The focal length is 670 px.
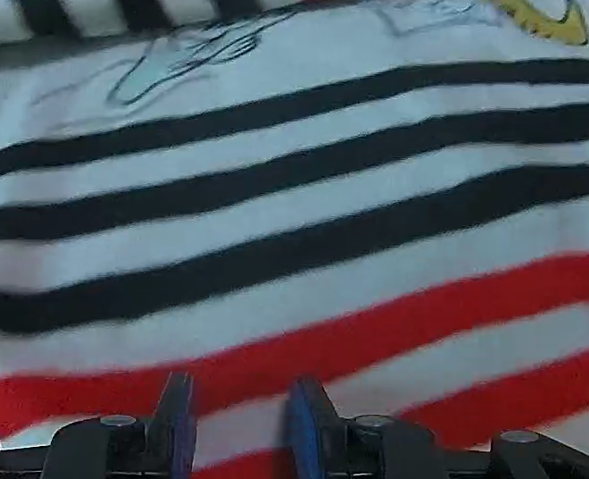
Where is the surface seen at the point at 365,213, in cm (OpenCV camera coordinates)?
(2.1, -0.8, 19.9)

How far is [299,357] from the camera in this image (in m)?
0.165

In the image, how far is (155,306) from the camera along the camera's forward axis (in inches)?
6.89

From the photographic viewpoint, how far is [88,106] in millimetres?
234

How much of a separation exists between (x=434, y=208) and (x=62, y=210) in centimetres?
11.4

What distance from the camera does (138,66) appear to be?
0.253 m

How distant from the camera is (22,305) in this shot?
0.173 meters

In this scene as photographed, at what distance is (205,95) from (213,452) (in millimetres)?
139

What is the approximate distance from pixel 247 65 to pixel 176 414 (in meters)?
0.171

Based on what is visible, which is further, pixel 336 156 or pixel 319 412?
pixel 336 156

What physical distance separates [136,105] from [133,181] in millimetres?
42

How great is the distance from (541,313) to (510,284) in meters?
0.012

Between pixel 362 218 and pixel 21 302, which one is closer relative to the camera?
pixel 21 302

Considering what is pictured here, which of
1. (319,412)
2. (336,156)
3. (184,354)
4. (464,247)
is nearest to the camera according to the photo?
(319,412)

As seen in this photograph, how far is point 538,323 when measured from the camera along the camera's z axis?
170mm

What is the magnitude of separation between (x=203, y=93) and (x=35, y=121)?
6.3 centimetres

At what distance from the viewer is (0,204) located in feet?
0.653

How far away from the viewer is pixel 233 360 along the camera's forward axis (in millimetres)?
164

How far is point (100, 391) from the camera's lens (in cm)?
15.6

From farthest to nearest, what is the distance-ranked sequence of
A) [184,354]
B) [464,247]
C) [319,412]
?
[464,247] → [184,354] → [319,412]

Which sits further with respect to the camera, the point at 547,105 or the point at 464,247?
the point at 547,105

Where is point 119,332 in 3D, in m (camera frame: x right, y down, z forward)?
(-0.045, 0.024, 0.169)

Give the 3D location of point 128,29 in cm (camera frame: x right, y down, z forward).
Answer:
(-6.8, -8.7, 26.2)
